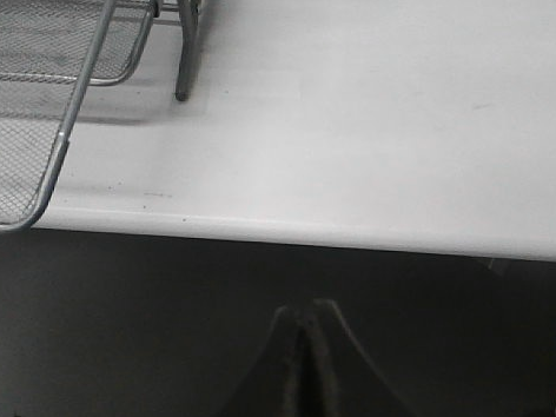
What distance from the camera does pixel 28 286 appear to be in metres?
1.078

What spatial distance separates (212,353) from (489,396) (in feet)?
1.544

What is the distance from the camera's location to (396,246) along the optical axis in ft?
1.339

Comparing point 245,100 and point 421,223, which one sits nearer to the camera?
point 421,223

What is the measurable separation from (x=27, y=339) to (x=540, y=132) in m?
0.915

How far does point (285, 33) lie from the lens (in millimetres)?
517

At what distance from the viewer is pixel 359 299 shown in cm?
104.1

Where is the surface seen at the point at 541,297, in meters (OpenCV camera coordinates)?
(0.467, 0.158, 1.011)

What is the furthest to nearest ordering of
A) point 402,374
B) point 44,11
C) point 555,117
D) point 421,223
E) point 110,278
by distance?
point 110,278 → point 402,374 → point 44,11 → point 555,117 → point 421,223

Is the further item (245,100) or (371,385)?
(245,100)

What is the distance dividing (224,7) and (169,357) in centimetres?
65.8

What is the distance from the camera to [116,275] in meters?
1.060

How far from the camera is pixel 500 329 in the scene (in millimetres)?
997

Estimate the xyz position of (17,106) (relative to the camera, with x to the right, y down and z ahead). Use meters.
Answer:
(-0.214, -0.084, 0.489)

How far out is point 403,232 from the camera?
0.407 meters

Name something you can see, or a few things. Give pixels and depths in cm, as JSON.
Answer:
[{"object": "counter", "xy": [422, 75], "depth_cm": 48.1}]

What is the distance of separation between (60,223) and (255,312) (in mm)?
631

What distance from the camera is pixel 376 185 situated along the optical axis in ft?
1.407
